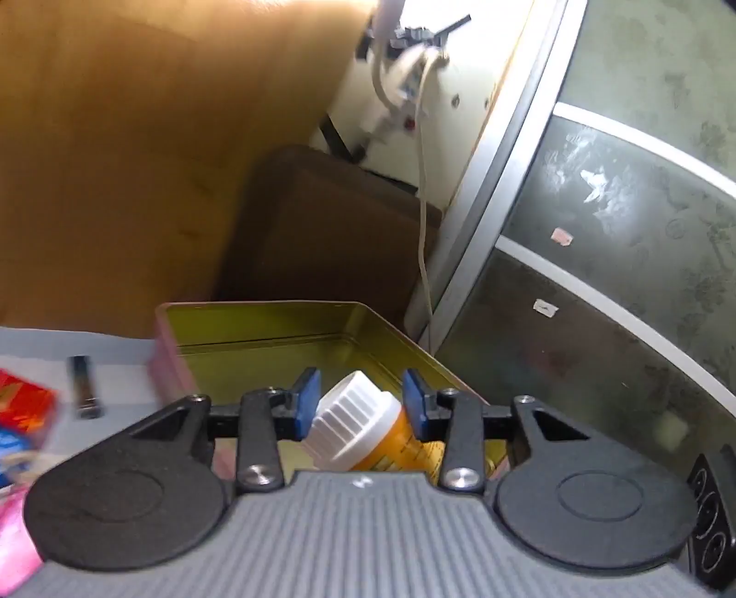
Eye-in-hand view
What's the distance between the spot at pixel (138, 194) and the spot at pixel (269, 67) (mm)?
Approx. 205 millimeters.
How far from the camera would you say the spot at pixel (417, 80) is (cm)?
Approx. 41.6 centimeters.
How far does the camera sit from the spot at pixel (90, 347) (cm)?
Approx. 24.2 centimeters.
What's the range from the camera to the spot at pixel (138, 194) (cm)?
Approx. 31.6 centimeters.
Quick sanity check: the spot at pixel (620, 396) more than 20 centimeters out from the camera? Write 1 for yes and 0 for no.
1
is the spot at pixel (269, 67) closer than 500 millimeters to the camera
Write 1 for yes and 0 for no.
1
